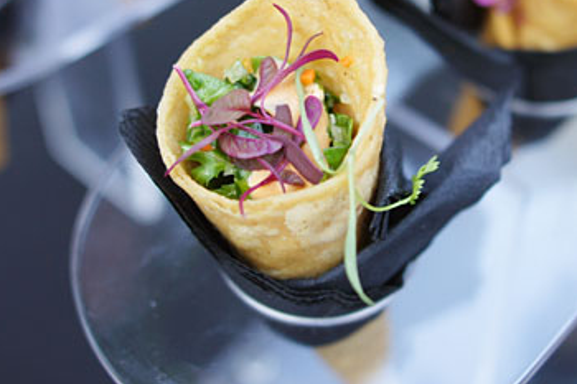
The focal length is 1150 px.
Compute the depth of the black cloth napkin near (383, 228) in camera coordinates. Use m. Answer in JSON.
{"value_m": 0.349}
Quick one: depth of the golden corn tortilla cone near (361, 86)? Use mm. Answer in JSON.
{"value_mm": 341}
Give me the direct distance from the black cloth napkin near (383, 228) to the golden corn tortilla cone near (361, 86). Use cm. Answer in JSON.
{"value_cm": 4.4}
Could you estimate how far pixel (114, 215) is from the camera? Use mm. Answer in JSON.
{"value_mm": 406}
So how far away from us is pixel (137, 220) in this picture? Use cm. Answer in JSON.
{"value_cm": 40.9}
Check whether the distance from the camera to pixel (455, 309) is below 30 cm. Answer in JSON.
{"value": false}
